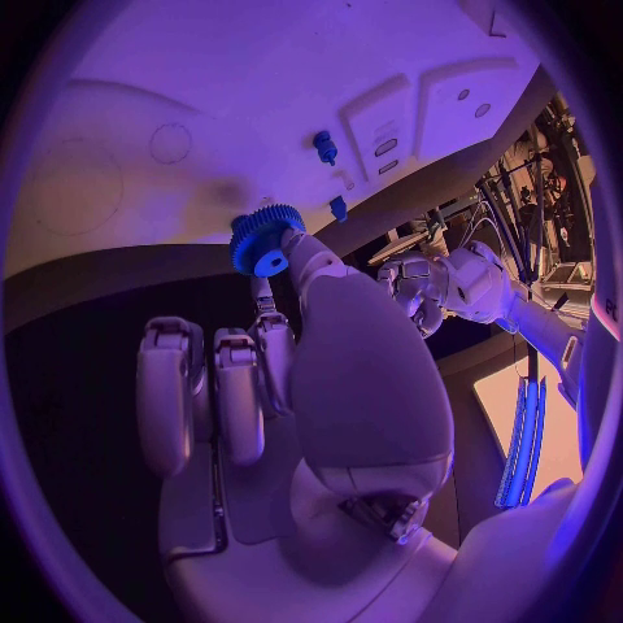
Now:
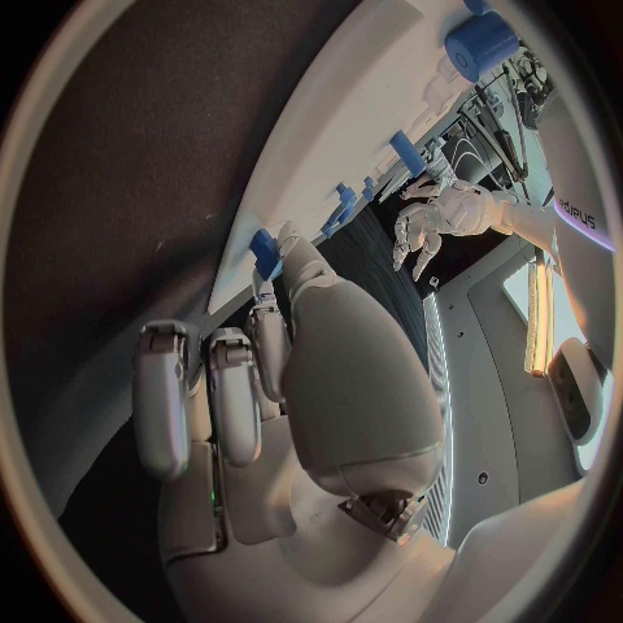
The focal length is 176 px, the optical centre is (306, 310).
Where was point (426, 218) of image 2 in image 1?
[427, 278]
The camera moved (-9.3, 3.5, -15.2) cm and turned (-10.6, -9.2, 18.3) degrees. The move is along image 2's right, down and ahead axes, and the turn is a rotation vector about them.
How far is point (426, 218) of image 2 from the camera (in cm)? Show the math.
Match in image 1: (427, 278)
Lens distortion: too large to triangulate
Depth ≈ 33.3 cm
